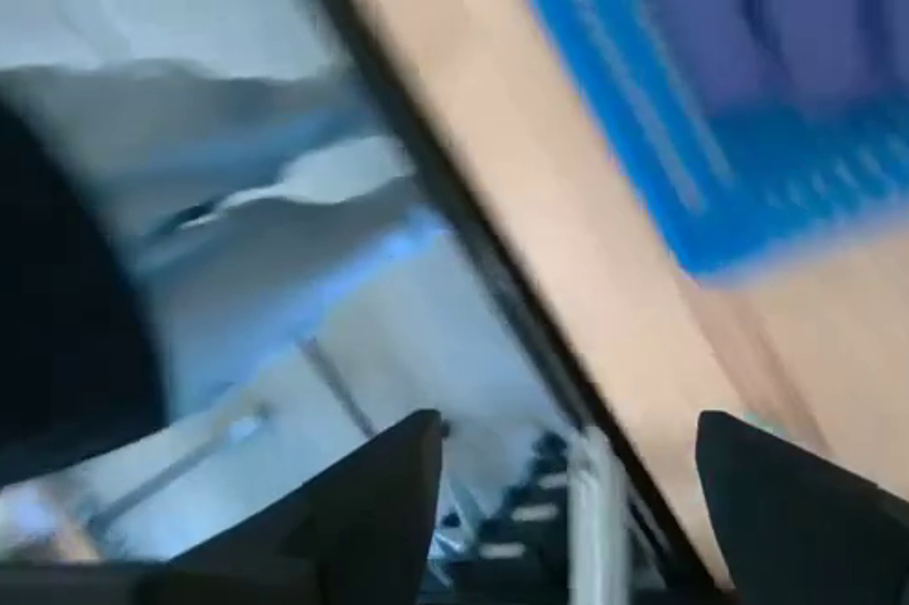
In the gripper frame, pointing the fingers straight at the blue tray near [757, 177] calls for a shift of 0.07 metres right and 0.03 metres up.
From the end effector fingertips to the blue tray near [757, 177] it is 0.12 metres.
